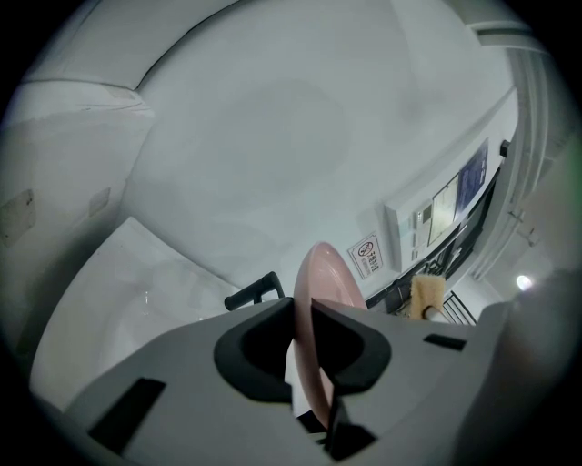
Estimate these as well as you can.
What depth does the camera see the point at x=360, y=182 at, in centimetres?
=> ~31.8 centimetres
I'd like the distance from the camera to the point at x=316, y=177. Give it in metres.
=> ~0.295 metres
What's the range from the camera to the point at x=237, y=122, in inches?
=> ~7.7 inches
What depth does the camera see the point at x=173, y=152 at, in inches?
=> ~7.6 inches
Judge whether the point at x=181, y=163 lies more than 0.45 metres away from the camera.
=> no
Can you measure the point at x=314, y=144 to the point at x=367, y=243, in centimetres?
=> ~37.1 centimetres
